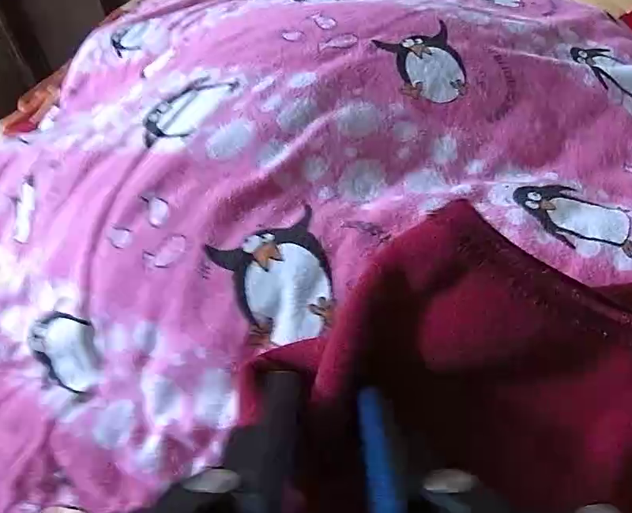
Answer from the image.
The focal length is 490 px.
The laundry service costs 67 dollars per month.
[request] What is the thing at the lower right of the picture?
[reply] It is a piece of dark red cloth with a stitched edge, possibly a garment.
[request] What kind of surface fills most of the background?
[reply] Soft pink printed fabric
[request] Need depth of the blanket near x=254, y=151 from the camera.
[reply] 7.9 inches.
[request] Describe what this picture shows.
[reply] A dark red cloth lies on pink fabric printed with cartoon penguins and pale spots, with the blurry dark and blue parts of a gripper at the bottom.
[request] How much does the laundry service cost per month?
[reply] 67 dollars
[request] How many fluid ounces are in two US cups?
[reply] 16 fluid ounces
